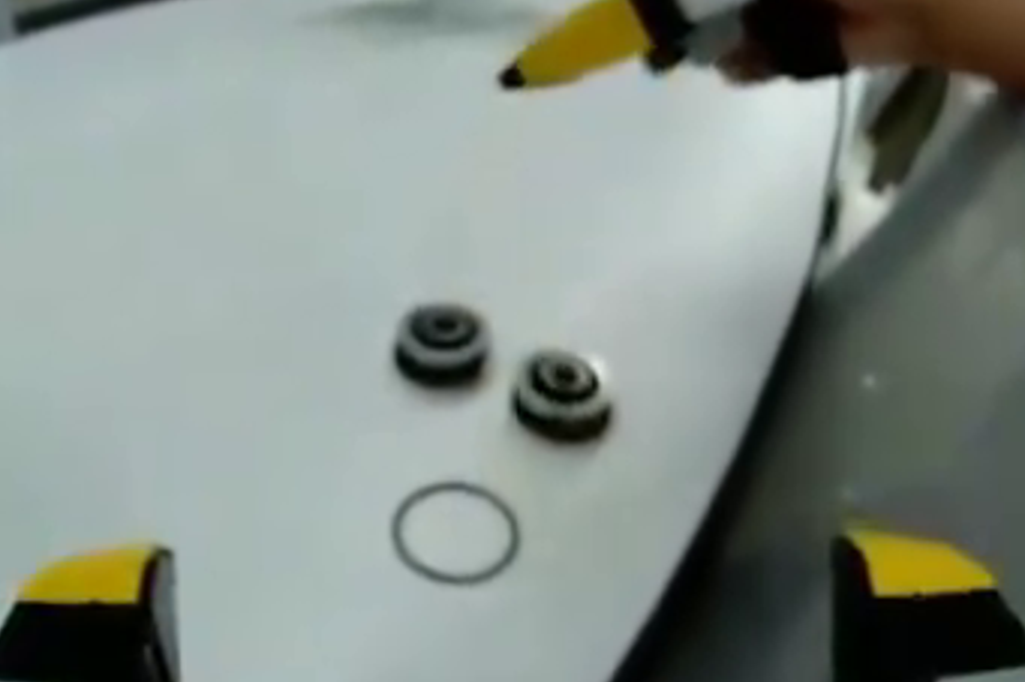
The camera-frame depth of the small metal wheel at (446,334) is 0.277 m.
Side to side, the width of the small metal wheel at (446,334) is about 0.040 m.
